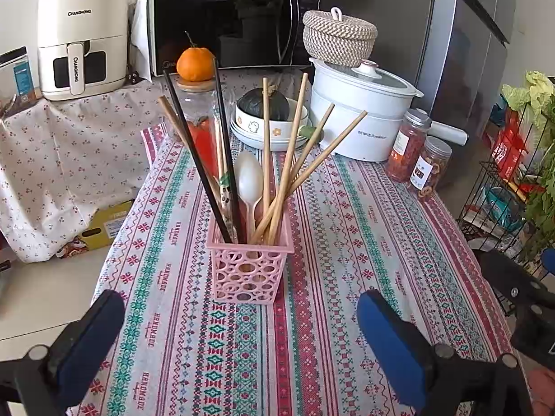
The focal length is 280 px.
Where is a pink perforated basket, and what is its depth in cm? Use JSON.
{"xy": [245, 273], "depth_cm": 26.2}
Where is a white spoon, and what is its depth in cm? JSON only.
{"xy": [248, 171], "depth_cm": 26.9}
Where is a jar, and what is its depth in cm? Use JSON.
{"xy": [416, 122], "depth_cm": 41.6}
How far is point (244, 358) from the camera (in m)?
0.25
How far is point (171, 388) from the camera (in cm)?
22.0
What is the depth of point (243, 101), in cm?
51.3
